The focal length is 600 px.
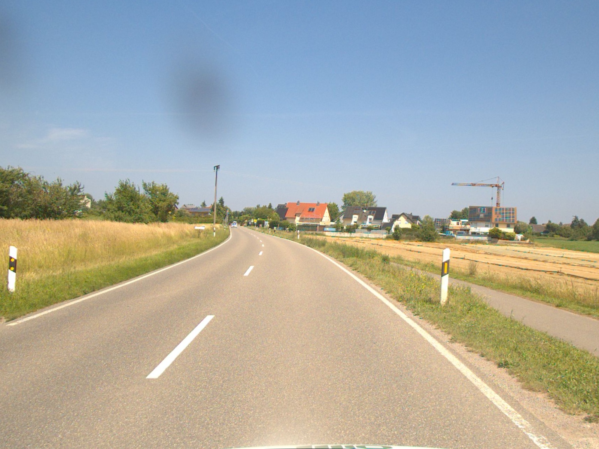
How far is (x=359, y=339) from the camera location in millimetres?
8134

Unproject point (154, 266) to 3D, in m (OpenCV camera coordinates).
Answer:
(-4.95, 1.38, 20.70)

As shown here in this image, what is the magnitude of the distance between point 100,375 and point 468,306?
7257mm

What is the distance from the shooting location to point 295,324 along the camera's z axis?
931 cm

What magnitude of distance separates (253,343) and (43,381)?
2.65 meters

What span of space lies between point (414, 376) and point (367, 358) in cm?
98

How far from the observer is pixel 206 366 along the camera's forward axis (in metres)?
6.71

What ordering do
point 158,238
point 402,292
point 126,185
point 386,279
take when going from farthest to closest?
point 126,185
point 158,238
point 386,279
point 402,292

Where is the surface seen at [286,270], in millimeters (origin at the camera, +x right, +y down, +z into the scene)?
(-436, 1455, 20116)

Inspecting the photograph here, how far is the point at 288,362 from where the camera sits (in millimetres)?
6822

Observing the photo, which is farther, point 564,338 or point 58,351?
point 564,338

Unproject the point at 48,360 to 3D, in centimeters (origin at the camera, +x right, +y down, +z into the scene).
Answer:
(-283, 147, 691)

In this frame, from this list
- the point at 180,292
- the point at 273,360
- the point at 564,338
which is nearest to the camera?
the point at 273,360

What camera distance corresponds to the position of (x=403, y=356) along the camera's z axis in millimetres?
7191

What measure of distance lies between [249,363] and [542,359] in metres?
3.30

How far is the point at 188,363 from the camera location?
6707mm

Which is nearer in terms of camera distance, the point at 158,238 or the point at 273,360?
the point at 273,360

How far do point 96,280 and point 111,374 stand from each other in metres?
9.34

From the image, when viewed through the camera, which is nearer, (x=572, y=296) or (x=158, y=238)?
(x=572, y=296)

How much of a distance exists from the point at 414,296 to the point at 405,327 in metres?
2.70

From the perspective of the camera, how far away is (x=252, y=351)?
291 inches

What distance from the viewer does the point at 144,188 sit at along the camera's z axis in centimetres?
7758

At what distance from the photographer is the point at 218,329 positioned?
886cm
